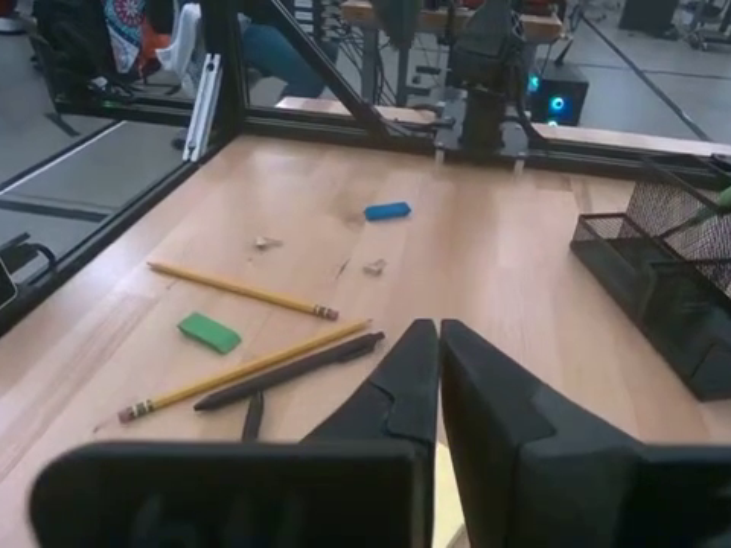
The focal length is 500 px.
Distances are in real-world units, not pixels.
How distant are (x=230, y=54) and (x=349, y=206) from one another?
0.298m

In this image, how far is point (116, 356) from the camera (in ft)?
1.217

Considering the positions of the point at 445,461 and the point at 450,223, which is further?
the point at 450,223

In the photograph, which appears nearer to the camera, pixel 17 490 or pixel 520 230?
pixel 17 490

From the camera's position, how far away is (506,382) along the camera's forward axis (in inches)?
2.98

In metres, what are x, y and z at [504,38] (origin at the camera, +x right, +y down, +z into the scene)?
(0.166, -0.280, 0.574)

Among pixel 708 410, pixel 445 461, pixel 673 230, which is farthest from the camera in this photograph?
pixel 673 230

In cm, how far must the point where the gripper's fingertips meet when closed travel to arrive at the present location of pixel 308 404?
24.5

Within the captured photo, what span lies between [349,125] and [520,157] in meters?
0.246

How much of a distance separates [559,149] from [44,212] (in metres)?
2.196

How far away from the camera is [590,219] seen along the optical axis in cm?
48.4

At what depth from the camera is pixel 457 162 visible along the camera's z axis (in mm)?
667

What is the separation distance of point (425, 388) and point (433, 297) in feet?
1.187

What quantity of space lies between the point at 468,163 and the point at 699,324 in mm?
356

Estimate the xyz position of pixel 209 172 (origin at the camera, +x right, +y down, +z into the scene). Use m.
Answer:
(-0.194, -0.127, 0.624)

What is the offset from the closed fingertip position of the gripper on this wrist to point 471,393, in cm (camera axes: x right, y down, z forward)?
(0.1, 0.2, -3.0)

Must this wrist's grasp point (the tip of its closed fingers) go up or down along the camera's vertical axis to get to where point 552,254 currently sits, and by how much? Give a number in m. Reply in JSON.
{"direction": "up", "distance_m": 0.037}

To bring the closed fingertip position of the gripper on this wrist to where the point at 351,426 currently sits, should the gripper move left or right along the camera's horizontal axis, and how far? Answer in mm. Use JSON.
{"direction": "left", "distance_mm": 18}

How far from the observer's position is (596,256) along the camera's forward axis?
46.0 centimetres

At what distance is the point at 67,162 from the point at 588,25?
4371 millimetres

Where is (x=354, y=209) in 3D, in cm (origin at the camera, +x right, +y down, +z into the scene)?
(-1.2, -7.3, 55.6)

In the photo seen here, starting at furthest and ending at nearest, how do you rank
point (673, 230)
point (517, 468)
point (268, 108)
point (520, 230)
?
1. point (268, 108)
2. point (520, 230)
3. point (673, 230)
4. point (517, 468)

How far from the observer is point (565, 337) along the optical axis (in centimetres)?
39.4

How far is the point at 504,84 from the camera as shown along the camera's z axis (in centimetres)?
61.0

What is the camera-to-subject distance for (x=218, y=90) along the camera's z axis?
0.688 meters

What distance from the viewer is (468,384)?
0.263 ft

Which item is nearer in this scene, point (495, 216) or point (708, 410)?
point (708, 410)
